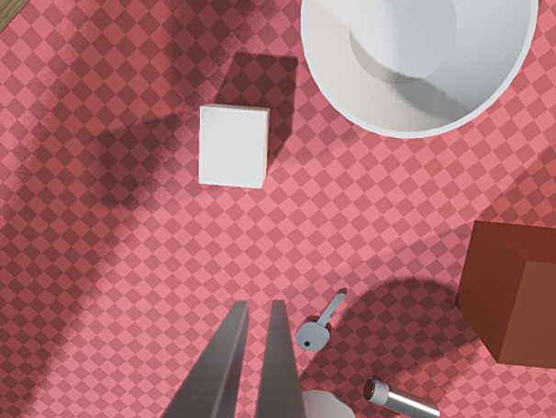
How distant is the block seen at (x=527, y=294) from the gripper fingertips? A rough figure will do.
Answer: 15 cm.
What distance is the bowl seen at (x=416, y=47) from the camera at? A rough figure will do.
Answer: 21 cm.
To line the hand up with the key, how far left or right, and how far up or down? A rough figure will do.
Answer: Right 2 cm; down 10 cm.
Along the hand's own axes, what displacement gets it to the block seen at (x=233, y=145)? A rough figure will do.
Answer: Left 2 cm; up 3 cm; forward 11 cm.
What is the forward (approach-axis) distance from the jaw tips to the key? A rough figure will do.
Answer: 13 cm.
